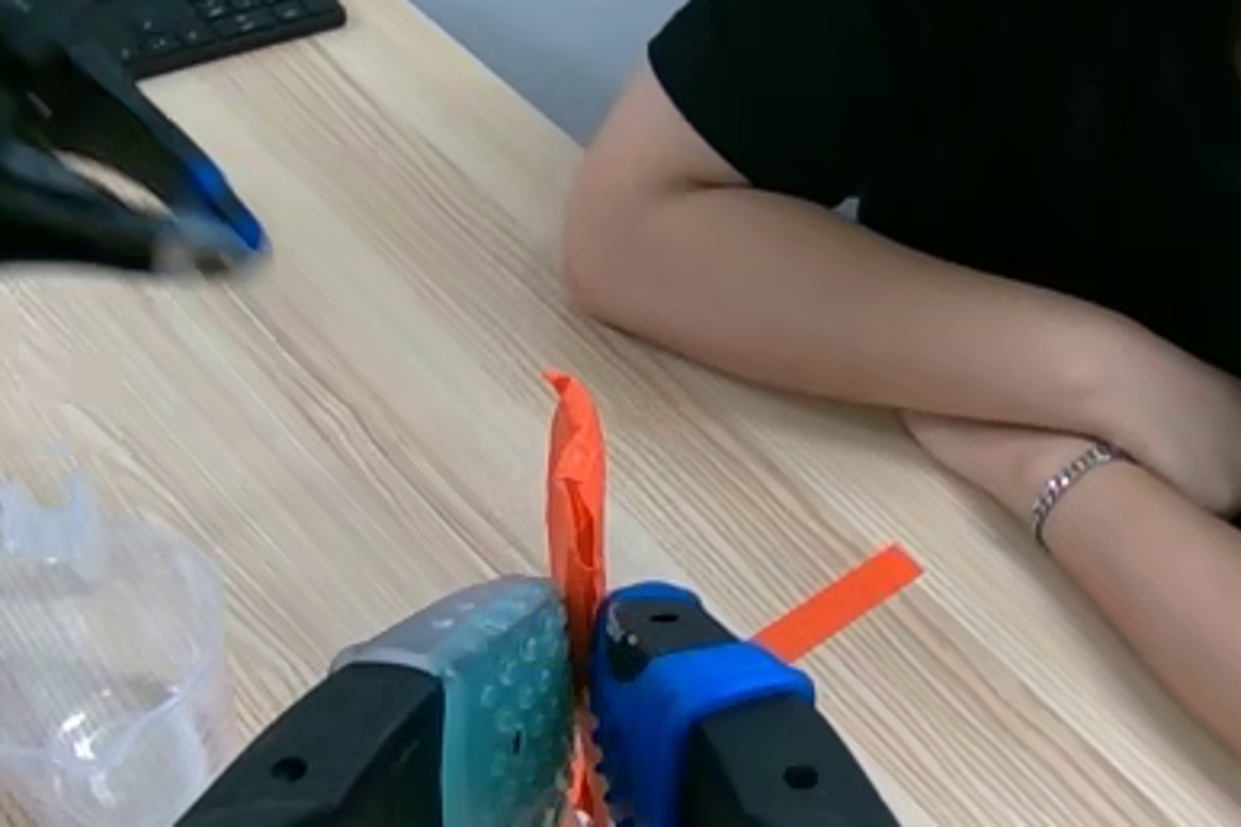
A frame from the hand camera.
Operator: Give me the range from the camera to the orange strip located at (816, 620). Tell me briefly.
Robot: Somewhere near 54.6 cm.
